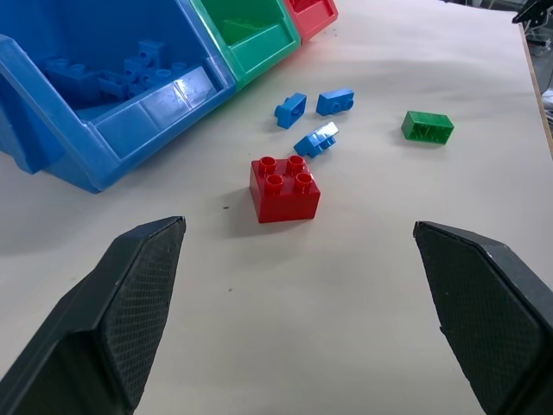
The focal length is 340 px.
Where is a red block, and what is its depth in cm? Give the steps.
Position in the image: (284, 186)
Edge pixels: (282, 159), (287, 220)
Apparent span = √((287 − 282)² + (220 − 159)²) = 61 px
Actual span ≈ 3.5 cm
Depth = focal length × actual span / apparent span = 340 × 3.5 / 61 = 19.5 cm
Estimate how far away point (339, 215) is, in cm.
19.2
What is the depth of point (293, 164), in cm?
18.4
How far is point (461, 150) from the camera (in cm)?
25.0
